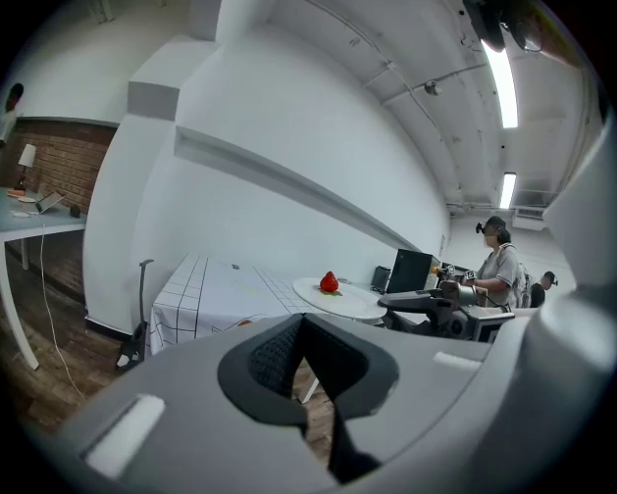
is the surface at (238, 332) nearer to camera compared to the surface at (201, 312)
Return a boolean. True
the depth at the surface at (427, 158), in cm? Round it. 207 cm
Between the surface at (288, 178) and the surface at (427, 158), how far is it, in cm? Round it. 282 cm
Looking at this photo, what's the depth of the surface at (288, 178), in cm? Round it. 106 cm
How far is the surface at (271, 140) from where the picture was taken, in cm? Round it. 81 cm
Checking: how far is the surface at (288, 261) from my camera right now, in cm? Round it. 117 cm
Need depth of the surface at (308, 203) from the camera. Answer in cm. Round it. 118 cm
